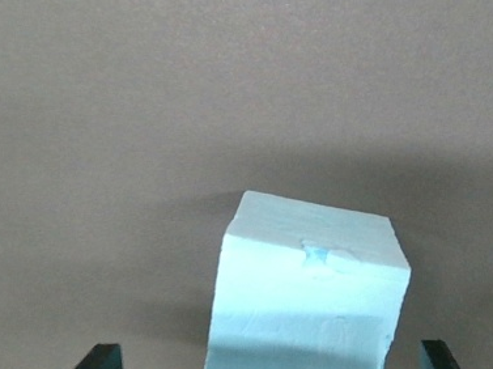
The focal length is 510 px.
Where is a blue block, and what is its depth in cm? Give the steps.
Location: (314, 275)
Opposite edges: (216, 291), (395, 326)
Span in the image = sqrt((395 - 216)^2 + (326 - 291)^2) = 182 px
Real span: about 5.4 cm
Depth = focal length * real span / span in the image = 510 * 5.4 / 182 = 15.1 cm
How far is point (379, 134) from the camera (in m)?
0.20
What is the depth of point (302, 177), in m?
0.21
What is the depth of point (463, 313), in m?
0.22
